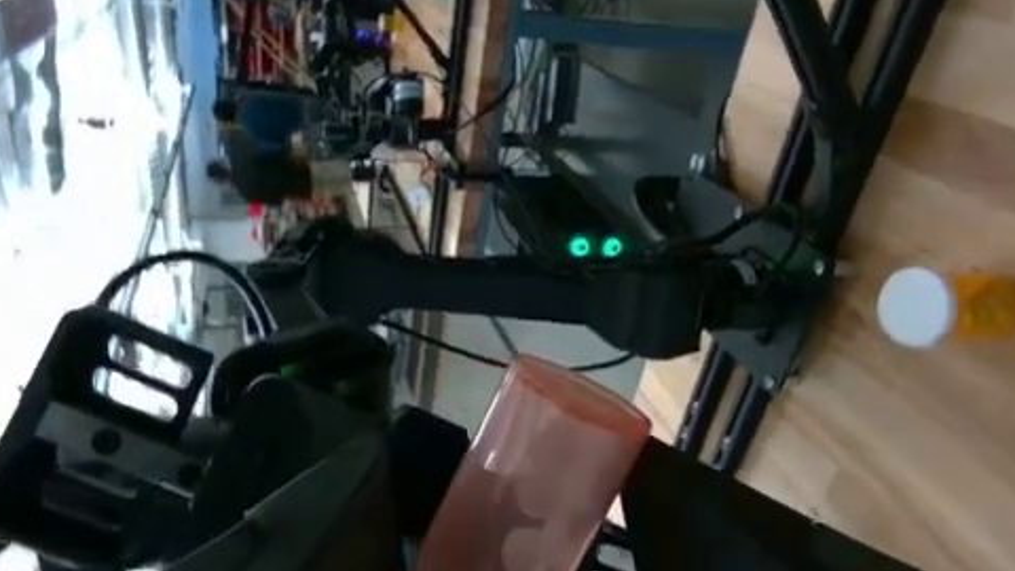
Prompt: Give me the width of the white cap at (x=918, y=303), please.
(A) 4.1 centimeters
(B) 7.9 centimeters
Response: A

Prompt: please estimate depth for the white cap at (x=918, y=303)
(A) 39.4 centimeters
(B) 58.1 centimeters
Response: A

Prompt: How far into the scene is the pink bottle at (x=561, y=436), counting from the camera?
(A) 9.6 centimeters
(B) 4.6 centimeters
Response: A

